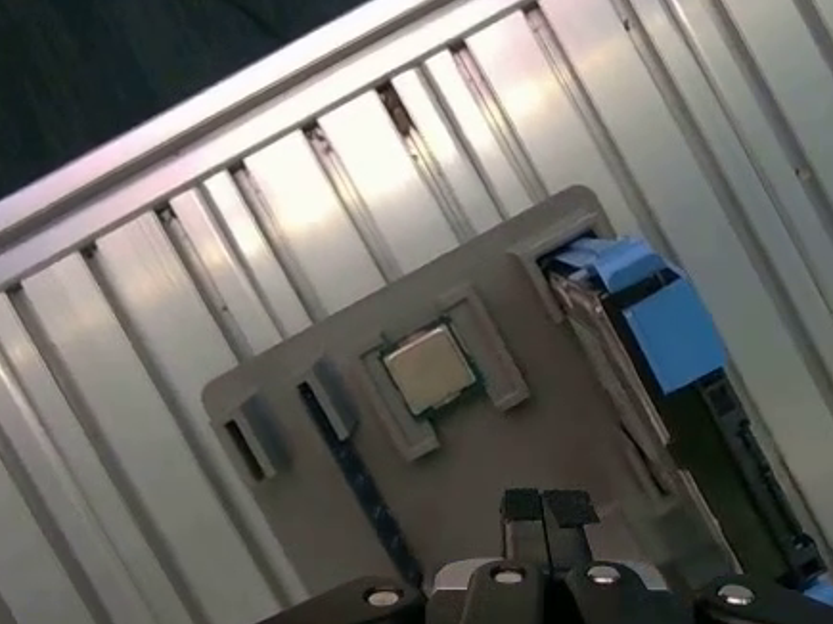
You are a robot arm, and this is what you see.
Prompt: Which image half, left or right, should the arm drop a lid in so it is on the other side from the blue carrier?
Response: Left.

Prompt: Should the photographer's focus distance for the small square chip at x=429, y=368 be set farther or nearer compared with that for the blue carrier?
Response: Farther.

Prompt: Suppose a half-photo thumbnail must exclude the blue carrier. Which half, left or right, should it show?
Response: Left.

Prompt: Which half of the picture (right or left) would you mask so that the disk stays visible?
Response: Left.

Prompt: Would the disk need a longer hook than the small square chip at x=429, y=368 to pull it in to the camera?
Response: No.

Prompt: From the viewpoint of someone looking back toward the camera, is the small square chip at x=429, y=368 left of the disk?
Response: No.

